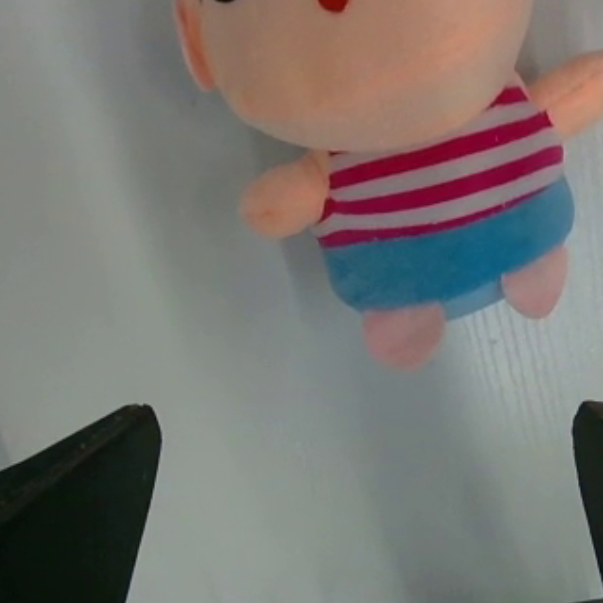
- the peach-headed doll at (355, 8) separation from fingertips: 5 inches
